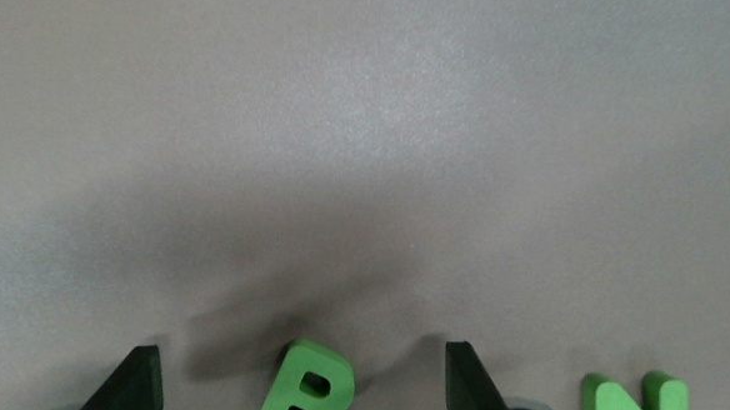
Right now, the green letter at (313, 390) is 1.4 centimeters from the gripper tips.
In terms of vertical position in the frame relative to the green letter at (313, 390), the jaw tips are further up.
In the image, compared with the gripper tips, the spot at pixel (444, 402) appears lower.
